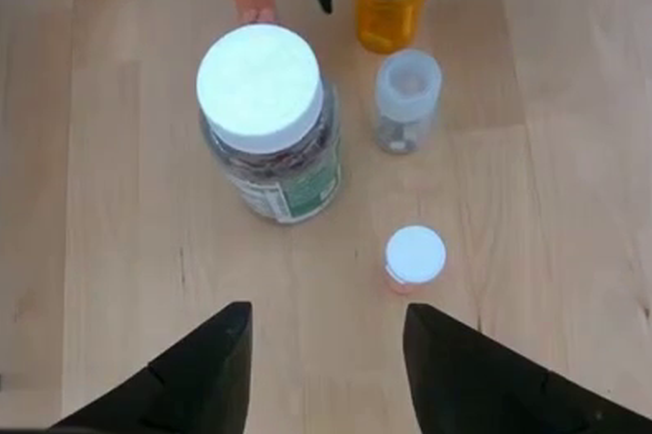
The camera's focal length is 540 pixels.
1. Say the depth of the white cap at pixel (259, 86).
21.0 centimetres
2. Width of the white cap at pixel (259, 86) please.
5.0 centimetres
